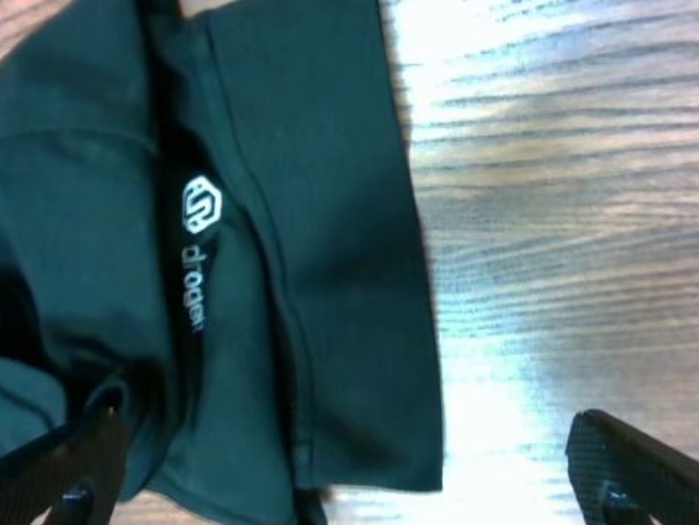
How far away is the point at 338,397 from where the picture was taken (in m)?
0.203

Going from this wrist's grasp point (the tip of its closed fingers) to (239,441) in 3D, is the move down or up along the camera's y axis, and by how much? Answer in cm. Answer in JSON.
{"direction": "down", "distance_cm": 3.7}

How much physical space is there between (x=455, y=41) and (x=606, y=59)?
0.047 m

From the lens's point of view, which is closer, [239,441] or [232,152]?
[232,152]

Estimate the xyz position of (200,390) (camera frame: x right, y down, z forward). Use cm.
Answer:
(-5.8, 4.9, 18.3)

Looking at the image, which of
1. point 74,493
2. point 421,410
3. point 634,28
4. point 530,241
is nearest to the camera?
point 74,493

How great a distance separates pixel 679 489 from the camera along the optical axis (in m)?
0.065

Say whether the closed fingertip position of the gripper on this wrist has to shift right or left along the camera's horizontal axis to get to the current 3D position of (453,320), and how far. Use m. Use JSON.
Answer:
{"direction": "right", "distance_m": 0.042}

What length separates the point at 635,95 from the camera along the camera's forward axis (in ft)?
0.488

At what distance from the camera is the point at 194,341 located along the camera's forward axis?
0.180 metres

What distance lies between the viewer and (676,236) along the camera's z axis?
0.524ft

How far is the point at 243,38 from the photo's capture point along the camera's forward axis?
157mm

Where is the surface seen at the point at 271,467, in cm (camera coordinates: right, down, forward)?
(-3.2, 8.3, 19.2)

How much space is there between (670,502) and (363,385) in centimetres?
14.1

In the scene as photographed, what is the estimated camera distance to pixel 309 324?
0.640ft

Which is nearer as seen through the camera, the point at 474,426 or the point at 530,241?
the point at 530,241

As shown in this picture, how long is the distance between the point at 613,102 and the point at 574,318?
0.253ft

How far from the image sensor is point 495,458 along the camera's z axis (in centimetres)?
20.7

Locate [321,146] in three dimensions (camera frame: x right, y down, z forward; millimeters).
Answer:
(-10, -41, 169)

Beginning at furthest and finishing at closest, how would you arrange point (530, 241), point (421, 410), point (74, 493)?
point (421, 410) → point (530, 241) → point (74, 493)

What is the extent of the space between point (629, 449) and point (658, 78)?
123 millimetres

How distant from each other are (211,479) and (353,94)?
162 millimetres

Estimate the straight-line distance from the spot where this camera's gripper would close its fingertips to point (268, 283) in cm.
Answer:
9.9

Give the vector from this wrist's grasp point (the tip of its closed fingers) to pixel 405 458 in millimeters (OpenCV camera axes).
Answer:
(25, 52, 114)

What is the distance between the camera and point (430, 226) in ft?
0.587

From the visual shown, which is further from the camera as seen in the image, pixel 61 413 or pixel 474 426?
pixel 474 426

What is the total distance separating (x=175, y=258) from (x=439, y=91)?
11.0 centimetres
